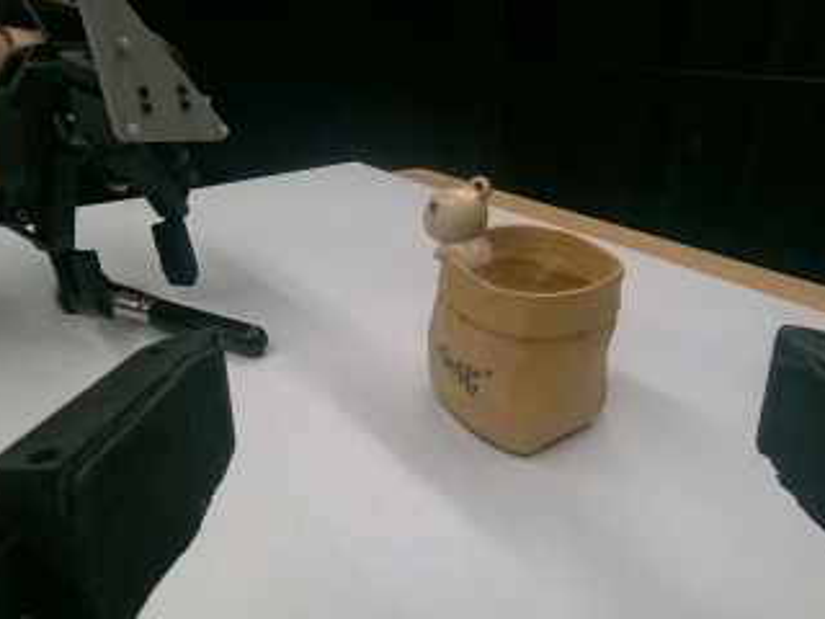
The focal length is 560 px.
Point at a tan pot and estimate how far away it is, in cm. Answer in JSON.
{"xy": [524, 315], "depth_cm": 20.6}
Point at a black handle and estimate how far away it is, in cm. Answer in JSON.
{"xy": [171, 315], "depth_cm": 32.2}
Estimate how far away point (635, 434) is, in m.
0.253
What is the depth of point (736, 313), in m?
0.362
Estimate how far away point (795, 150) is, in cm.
171.9
